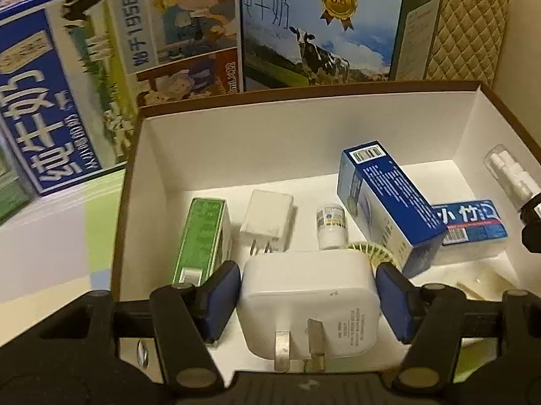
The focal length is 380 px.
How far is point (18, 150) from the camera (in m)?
0.319
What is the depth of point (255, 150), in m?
0.370
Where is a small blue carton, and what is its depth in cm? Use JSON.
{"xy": [375, 191], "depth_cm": 31.9}
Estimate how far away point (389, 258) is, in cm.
31.2
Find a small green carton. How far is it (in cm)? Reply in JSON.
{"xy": [208, 233], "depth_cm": 29.5}
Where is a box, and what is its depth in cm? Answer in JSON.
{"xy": [78, 47], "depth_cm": 29.1}
